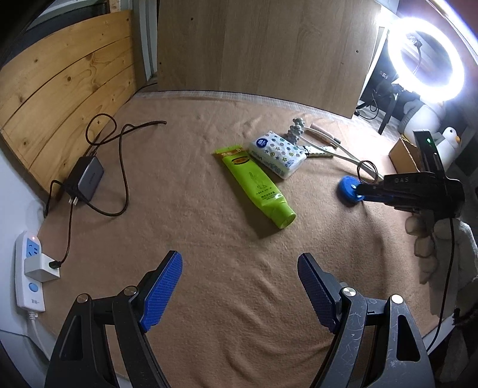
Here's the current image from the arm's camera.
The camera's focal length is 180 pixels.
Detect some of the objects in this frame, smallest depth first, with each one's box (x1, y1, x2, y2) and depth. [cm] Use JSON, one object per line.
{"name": "green squeeze tube", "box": [214, 145, 296, 229], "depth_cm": 24.7}
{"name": "white tissue pack", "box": [249, 131, 307, 179], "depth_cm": 25.8}

